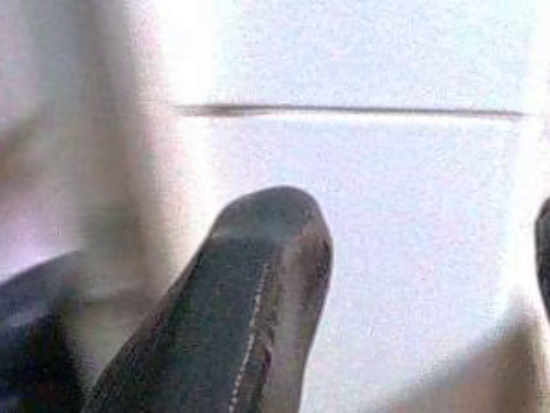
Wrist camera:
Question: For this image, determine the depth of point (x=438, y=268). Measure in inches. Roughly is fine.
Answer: 11 in

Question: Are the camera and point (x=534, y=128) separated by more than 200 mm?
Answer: yes

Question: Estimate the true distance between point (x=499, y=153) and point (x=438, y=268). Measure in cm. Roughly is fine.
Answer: 6 cm

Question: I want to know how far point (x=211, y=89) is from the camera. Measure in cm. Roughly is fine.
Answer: 24 cm

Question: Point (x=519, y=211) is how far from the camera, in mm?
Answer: 258 mm

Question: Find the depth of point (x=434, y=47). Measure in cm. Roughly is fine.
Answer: 22 cm

